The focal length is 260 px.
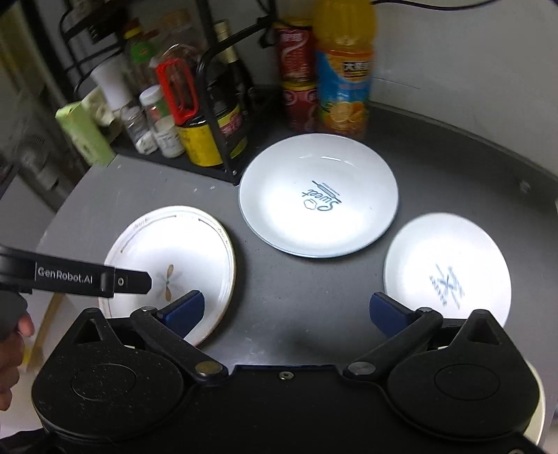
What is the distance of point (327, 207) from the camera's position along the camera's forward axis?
32.7 cm

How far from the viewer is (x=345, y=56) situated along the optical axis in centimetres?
25.4

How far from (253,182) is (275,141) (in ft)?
0.390

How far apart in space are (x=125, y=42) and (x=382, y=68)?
21.11 inches

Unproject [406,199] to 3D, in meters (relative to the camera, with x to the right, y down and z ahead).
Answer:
(0.165, -0.044, 0.328)

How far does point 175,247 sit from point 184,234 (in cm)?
2.0

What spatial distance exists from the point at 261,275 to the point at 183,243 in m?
0.111

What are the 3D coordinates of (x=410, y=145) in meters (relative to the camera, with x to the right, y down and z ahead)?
(0.206, -0.144, 0.381)

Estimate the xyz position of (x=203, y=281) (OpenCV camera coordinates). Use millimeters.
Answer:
(-96, 57, 288)

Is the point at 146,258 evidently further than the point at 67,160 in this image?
No

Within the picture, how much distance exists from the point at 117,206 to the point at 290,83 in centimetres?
35.1

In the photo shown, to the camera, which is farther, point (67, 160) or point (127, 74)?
point (67, 160)

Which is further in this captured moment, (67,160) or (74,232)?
(67,160)

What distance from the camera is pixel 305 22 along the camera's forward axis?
0.876 ft

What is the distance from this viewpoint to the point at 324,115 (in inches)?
13.70

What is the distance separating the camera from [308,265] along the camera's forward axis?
296 millimetres

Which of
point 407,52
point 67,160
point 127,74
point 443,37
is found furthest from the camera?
point 67,160

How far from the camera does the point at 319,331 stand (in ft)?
0.839

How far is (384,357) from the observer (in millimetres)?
61

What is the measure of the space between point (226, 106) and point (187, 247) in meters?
0.189

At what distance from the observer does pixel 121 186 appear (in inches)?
16.12

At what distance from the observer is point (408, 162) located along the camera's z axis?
0.362m

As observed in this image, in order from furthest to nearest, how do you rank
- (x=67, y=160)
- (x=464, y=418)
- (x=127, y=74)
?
(x=67, y=160) → (x=127, y=74) → (x=464, y=418)
